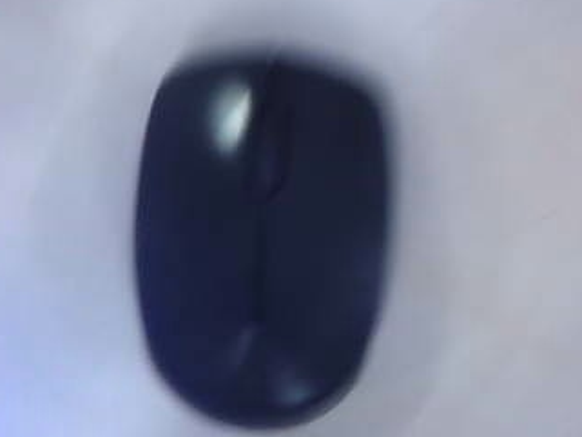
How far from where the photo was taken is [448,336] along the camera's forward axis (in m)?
0.237

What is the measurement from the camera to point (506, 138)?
0.224 meters

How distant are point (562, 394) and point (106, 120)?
15.1cm

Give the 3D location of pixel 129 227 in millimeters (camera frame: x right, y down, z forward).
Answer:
(-45, 3, 229)

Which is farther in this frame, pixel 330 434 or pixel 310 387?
pixel 330 434

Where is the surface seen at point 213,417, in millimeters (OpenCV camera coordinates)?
(-20, 51, 214)

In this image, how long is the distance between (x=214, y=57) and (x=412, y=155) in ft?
0.196

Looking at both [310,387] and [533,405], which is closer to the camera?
[310,387]

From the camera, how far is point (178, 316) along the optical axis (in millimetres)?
205

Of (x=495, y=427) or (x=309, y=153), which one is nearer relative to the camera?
(x=309, y=153)

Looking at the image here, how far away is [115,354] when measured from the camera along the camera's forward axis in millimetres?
238

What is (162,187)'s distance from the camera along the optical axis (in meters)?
0.203

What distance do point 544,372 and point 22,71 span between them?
0.552 ft

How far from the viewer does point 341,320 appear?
0.206 m

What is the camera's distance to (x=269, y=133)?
20.1cm

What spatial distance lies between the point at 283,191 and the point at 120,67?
5.9cm

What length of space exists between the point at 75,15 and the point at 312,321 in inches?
4.02

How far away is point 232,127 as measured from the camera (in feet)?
0.656

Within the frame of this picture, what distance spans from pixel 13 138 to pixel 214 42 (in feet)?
0.201

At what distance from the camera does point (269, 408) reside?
0.688 ft

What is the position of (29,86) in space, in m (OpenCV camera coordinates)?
(-0.071, -0.036, 0.221)
